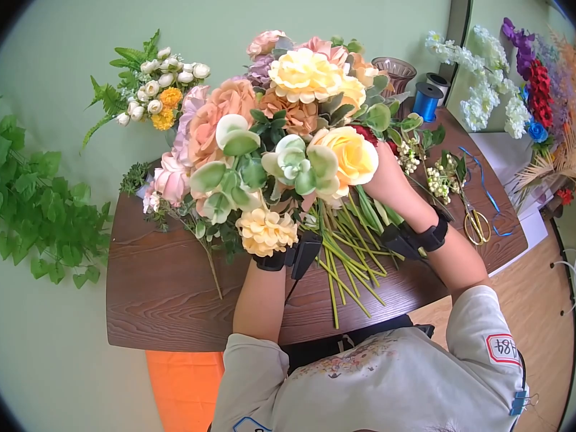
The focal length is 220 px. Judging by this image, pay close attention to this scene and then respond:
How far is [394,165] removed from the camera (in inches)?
8.91

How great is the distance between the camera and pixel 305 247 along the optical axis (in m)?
0.284

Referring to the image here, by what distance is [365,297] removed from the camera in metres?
0.368

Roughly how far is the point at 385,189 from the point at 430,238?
0.294 feet

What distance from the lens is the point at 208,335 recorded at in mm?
383

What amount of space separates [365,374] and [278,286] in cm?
17.2

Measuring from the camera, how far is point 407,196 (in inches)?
9.02

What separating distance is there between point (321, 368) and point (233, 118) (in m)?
0.291

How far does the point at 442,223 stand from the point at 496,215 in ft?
1.173

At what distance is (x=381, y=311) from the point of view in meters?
0.350

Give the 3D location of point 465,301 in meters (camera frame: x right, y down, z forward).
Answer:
(0.246, 0.117, 0.217)

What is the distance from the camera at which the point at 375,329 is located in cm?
46.7

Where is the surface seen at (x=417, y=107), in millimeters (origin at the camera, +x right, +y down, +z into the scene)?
(394, -336, 537)

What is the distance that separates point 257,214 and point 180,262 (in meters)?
0.406

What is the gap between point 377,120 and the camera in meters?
0.155

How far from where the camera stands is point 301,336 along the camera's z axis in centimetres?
35.8

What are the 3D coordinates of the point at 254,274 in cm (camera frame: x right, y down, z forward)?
(-4.5, 7.8, 28.8)
